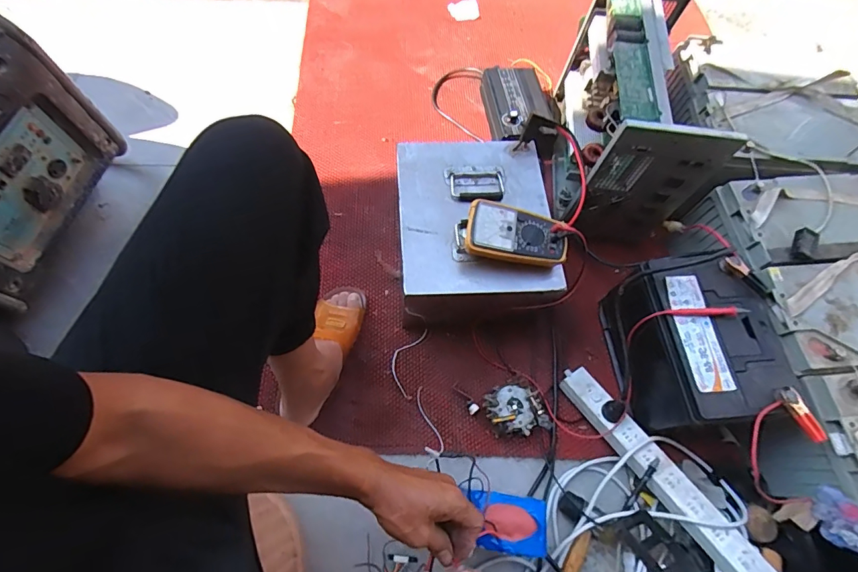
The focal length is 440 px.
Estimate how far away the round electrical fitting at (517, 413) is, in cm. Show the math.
Edge pixels: (486, 415), (548, 415)
True size ≈ 11.0 cm
Apparent size = 548 − 486 = 62 px
Depth = focal length × true size / apparent size = 440 × 11.0 / 62 = 78.1 cm
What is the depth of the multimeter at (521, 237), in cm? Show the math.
Edge pixels: (466, 225), (567, 246)
True size ≈ 17.0 cm
Apparent size = √((567 − 466)² + (246 − 225)²) = 103 px
Depth = focal length × true size / apparent size = 440 × 17.0 / 103 = 72.6 cm
